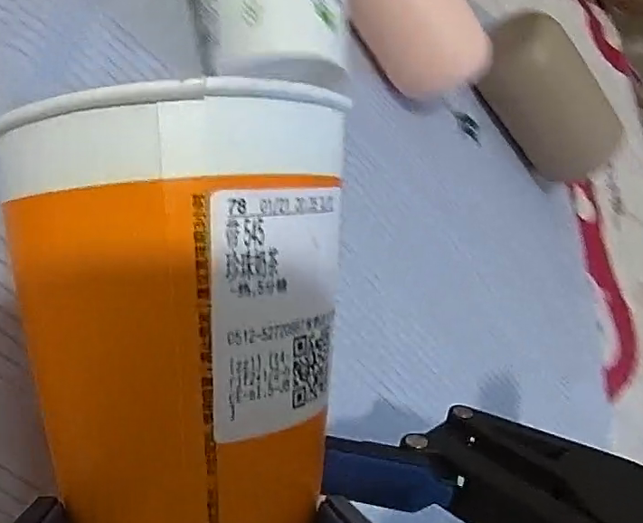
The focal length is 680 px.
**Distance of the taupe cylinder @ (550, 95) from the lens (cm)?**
about 41.2 cm

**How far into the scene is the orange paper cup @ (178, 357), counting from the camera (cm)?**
about 10.3 cm

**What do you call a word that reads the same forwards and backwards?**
A palindrome

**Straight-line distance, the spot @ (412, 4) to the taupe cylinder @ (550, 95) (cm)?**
about 14.4 cm

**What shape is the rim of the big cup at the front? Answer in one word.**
Round

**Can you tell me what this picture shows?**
A large orange and white paper cup with a printed label stands by a black gripper, with a white cup and pink and taupe rounded objects behind it on a pale cloth.

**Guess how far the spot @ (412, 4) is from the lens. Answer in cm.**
about 31.2 cm

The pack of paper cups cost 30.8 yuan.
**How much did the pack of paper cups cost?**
30.8 yuan

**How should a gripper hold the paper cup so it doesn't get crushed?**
Gently, with light pressure

